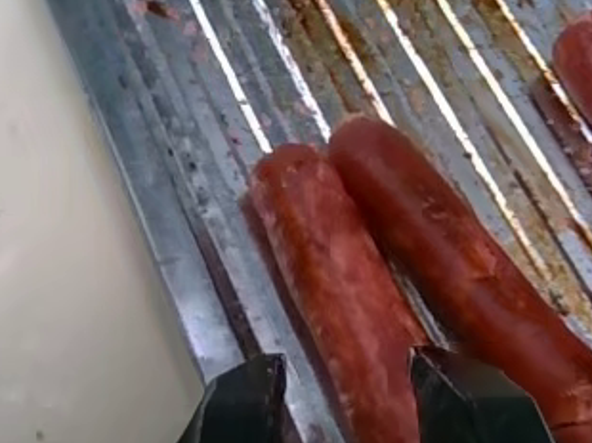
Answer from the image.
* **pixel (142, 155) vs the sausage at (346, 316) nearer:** sausage at (346, 316)
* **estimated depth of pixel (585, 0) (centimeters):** 18.2
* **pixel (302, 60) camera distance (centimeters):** 17.1
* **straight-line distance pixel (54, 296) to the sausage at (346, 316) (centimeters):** 5.6
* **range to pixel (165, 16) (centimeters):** 17.3
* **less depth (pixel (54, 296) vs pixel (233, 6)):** pixel (54, 296)
